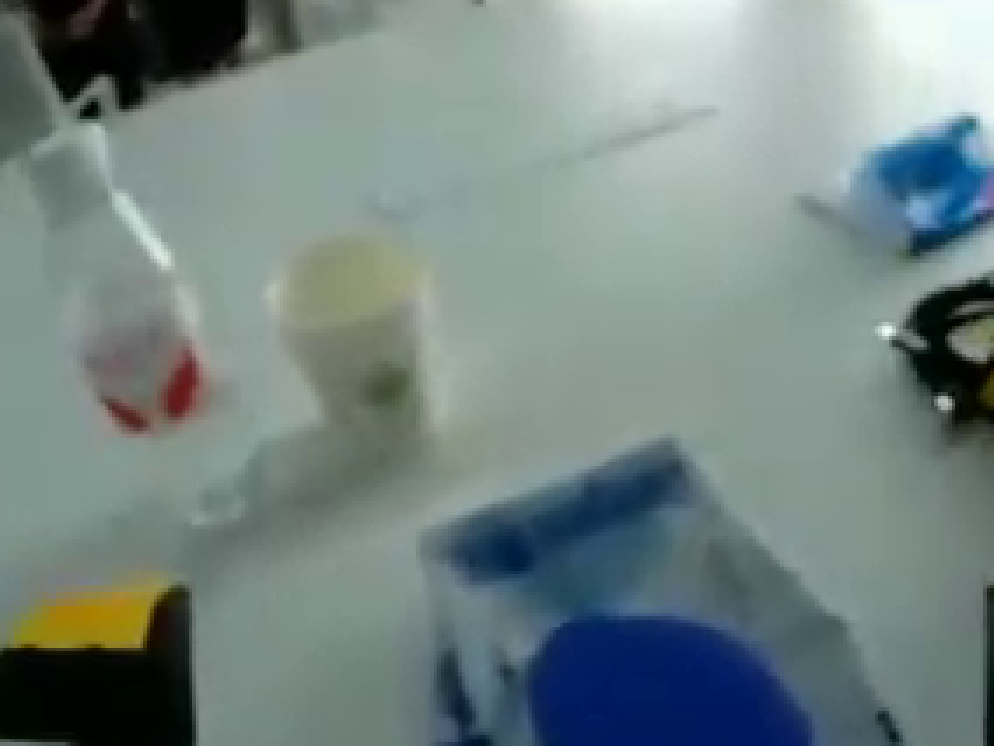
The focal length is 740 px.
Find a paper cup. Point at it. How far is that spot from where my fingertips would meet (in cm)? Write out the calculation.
Where the fingertips would meet: at (568, 565), depth ≈ 12.4 cm
Paper cup: at (355, 295), depth ≈ 30.9 cm
Ahead = object depth - fingertip depth = 30.9 - 12.4 = 18.5 cm
Right of the fingertips ≈ -9.5 cm
Down from the fingertips ≈ -4.3 cm
Straight-line distance = sqrt(ahead^2 + right^2 + down^2) = sqrt(18.5^2 + (-9.5)^2 + (-4.3)^2) = 21.2 cm
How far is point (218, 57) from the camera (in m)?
2.344
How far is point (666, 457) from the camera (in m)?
0.261
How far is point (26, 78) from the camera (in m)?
1.608
